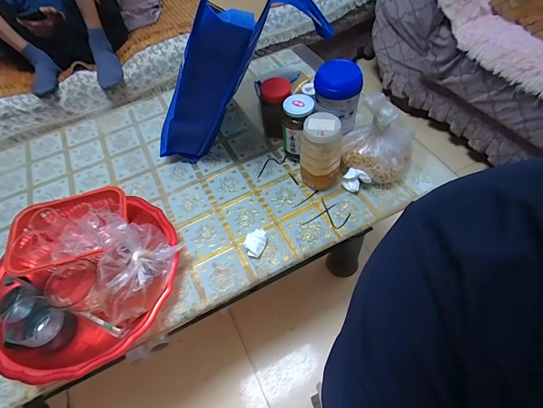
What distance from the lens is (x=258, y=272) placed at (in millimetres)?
602

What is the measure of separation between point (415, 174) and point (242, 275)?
0.451 metres

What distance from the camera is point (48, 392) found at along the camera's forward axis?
1.692 feet

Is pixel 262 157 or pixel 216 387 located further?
pixel 216 387

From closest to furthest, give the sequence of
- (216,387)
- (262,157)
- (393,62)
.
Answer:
(262,157) → (216,387) → (393,62)

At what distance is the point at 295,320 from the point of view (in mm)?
1010

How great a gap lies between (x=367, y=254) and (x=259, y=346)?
46.0 cm

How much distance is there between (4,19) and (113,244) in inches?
46.57

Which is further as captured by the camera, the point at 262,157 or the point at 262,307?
the point at 262,307

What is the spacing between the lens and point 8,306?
0.542 meters

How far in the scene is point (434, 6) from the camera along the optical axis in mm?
1152

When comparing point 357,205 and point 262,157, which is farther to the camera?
point 262,157

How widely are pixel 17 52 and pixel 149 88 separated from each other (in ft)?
1.614

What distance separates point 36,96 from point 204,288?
3.665 feet

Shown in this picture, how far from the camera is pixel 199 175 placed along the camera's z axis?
0.771m

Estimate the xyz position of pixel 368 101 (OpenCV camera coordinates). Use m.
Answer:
(0.194, -0.205, 0.619)

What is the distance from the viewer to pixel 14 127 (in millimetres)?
1213

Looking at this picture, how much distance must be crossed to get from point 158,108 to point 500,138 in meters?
1.196

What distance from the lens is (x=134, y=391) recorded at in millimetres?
904

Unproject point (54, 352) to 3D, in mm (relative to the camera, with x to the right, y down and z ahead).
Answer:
(-378, 258, 538)

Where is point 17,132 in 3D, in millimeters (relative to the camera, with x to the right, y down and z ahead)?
(-1009, -283, 1228)

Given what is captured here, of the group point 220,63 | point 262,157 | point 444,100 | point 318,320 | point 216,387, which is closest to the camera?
point 220,63

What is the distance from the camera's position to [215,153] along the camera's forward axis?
814 mm
